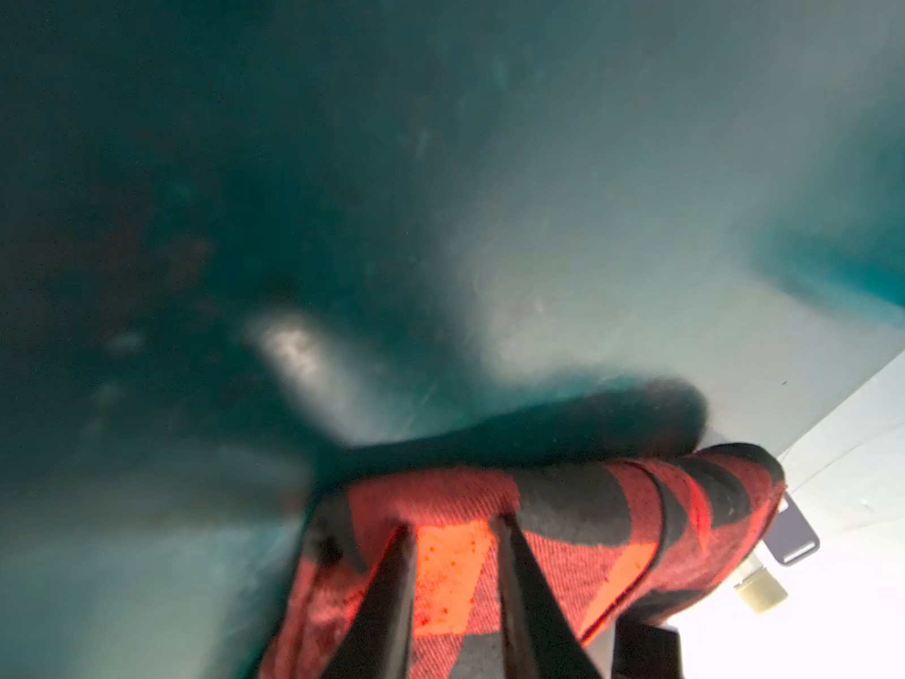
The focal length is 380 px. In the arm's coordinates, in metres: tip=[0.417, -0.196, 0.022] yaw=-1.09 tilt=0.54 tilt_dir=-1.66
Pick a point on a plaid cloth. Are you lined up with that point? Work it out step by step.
Plaid cloth: at (640, 531)
Where the gripper would land: (454, 551)
Offset right in the image ≈ 0.060 m
Offset up in the image ≈ -0.027 m (measured in the arm's xy plane; from this camera angle, the point appears above the landing spot)
Image right, in the arm's axes = (cos(yaw), sin(yaw)) = (cos(-1.09), sin(-1.09)) = (0.462, -0.887)
Image up, in the arm's axes = (-sin(yaw), cos(yaw)) = (0.887, 0.462)
Move = offset right × image right + offset up × image up = 0.060 × (0.462, -0.887) + (-0.027) × (0.887, 0.462) = (0.004, -0.066) m
Goal = tip + move = (0.417, -0.196) + (0.004, -0.066) = (0.421, -0.262) m
Length of the move = √(0.004² + (-0.066)²) = 0.066 m
Lined up (within 0.02 m)? 0.066 ≥ 0.02, so no
